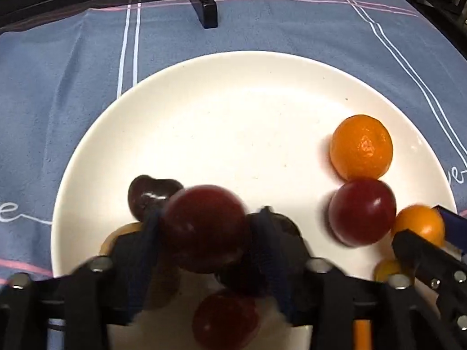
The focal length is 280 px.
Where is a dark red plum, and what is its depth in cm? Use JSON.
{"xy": [203, 226], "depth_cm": 10.2}
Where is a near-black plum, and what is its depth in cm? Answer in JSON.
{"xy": [147, 194], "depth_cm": 14.1}
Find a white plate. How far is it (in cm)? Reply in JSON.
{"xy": [252, 108], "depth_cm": 20.1}
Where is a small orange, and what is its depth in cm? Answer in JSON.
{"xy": [419, 226], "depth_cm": 11.5}
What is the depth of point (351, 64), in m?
0.25
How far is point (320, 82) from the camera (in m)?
0.20
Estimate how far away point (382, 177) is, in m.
0.17
